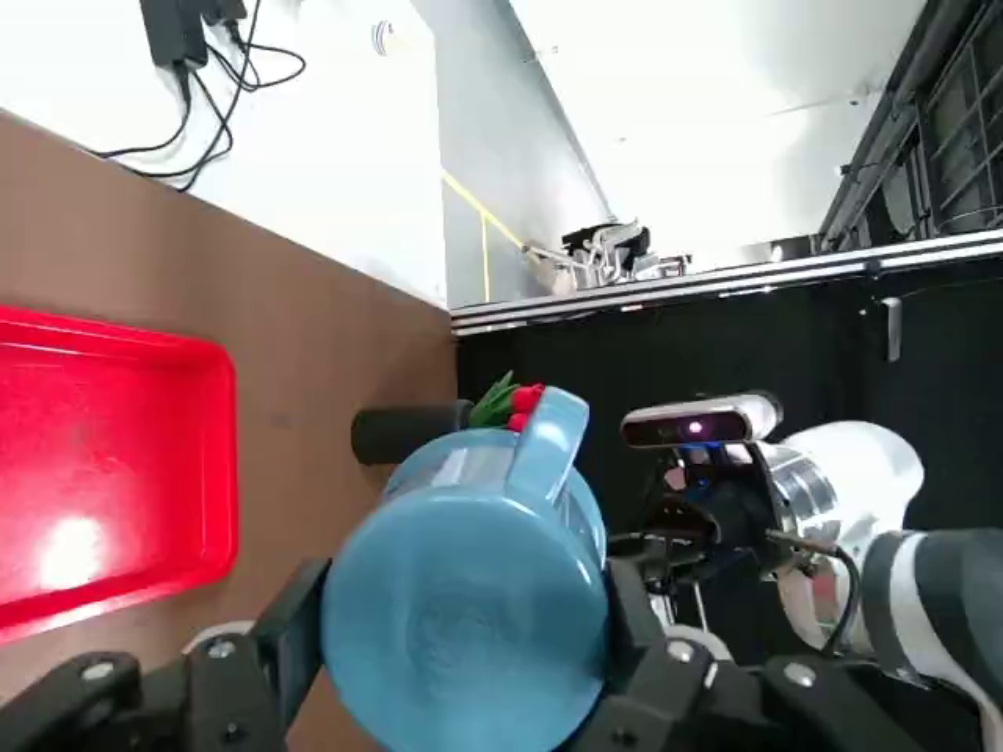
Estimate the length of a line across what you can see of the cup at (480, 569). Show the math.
True size ≈ 6.0 cm
Edges: (329, 569), (604, 569)
Apparent size = 604 - 329 = 275 px
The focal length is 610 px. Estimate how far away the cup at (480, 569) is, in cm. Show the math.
Distance = focal length × true size / apparent size = 610 × 6.0 / 275 = 13.3 cm
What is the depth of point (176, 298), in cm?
67.8
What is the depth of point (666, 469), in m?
0.41
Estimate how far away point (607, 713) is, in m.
0.08
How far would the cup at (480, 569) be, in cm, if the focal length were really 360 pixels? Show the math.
Distance = focal length × true size / apparent size = 360 × 6.0 / 275 = 7.9 cm
